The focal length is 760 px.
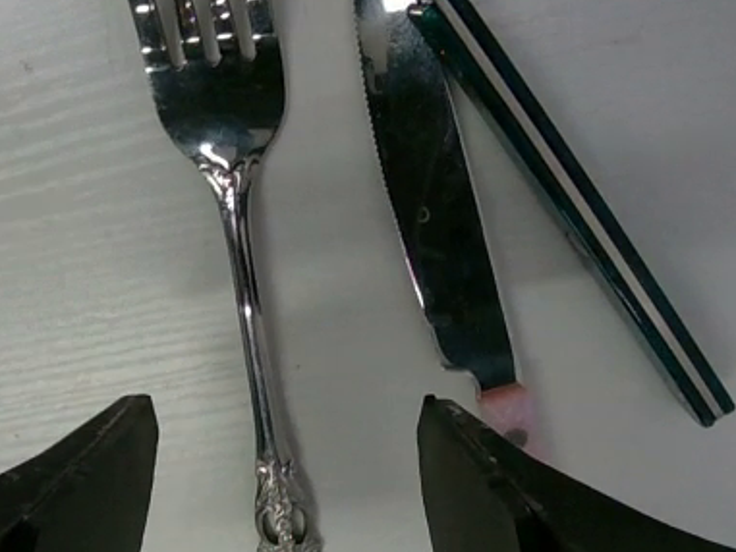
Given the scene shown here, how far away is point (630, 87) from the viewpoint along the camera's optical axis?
0.157 m

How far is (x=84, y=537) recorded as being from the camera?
0.095m

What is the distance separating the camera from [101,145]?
152 mm

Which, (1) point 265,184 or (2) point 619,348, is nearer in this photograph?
(1) point 265,184

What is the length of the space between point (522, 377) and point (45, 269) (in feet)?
0.365

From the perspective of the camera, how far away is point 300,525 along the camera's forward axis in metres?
0.193

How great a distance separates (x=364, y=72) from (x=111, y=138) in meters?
0.052

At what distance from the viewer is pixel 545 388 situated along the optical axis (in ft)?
0.601

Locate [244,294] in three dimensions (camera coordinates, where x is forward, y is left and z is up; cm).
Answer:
(16.4, 2.7, -0.4)

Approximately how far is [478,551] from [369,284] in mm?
76

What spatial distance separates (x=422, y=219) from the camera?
162 millimetres

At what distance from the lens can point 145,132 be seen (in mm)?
152

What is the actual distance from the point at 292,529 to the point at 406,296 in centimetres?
7.1

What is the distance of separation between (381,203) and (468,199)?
0.018 m

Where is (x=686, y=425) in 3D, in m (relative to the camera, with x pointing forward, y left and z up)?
(0.190, -0.076, -0.036)

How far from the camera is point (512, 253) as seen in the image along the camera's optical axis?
0.554 feet

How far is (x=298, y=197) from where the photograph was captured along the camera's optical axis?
160 mm

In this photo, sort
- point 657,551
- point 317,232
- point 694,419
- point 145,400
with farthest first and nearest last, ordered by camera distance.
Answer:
point 694,419
point 317,232
point 145,400
point 657,551

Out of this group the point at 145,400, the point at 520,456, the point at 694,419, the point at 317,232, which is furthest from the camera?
the point at 694,419

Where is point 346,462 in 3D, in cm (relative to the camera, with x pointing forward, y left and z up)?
(18.7, 0.5, -4.6)

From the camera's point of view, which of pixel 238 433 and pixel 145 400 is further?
pixel 238 433

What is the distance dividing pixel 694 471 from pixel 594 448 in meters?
0.027

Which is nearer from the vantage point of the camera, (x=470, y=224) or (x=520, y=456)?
(x=520, y=456)
